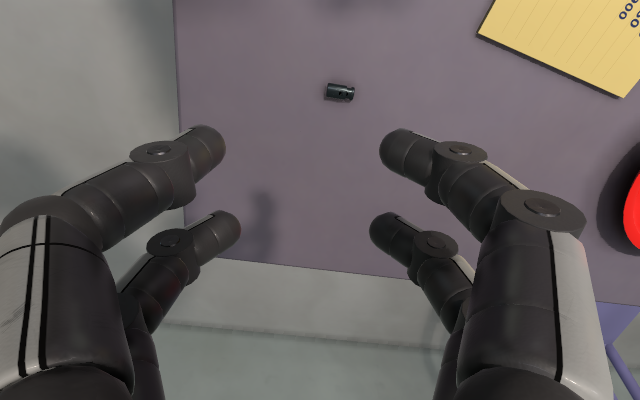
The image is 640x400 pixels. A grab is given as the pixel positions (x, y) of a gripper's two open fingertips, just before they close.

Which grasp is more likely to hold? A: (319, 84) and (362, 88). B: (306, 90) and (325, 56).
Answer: A

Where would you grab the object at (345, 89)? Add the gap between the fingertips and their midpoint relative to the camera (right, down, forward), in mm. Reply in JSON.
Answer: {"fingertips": [[336, 107], [344, 72]], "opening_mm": 36, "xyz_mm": [21, -113, 354]}

